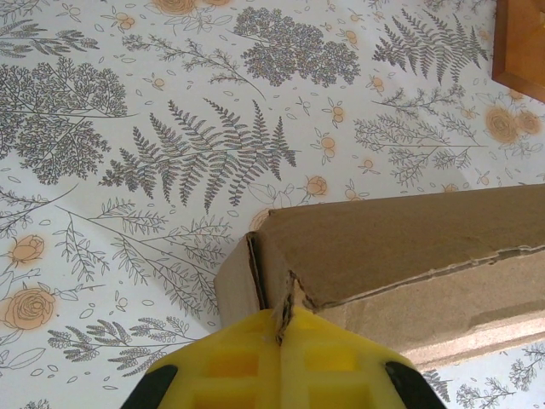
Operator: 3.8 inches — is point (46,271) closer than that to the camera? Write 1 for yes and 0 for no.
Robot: 0
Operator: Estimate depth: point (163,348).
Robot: 9.0 inches
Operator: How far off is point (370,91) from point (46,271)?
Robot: 12.5 inches
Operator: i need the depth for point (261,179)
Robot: 11.0 inches
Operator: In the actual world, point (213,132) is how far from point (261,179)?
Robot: 2.2 inches
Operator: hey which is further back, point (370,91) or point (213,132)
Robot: point (370,91)
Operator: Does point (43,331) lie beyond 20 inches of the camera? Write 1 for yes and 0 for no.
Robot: 0
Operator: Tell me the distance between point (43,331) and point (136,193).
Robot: 4.3 inches
